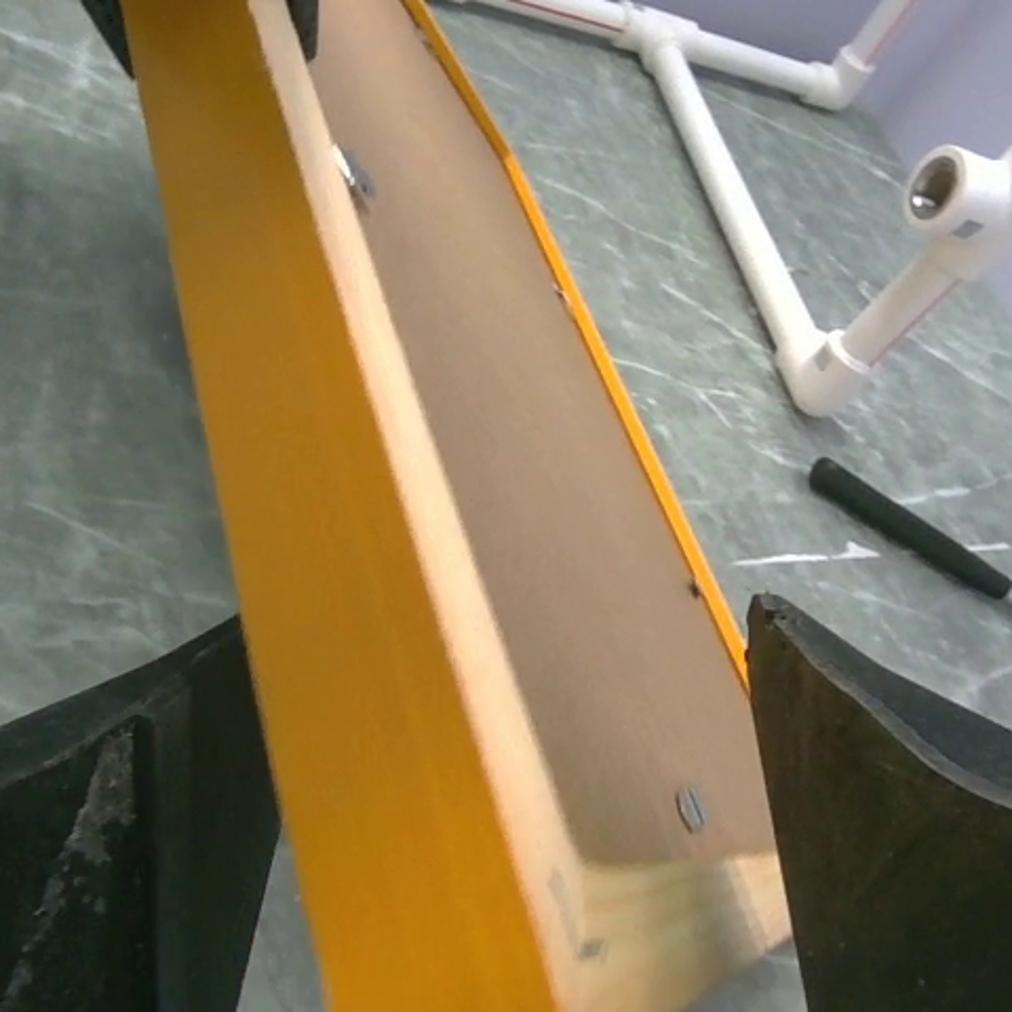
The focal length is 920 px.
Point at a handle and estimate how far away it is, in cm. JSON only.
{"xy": [833, 483], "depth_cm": 49.8}
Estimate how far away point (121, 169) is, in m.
0.433
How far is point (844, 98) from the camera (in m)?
0.796
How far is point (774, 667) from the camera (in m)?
0.130
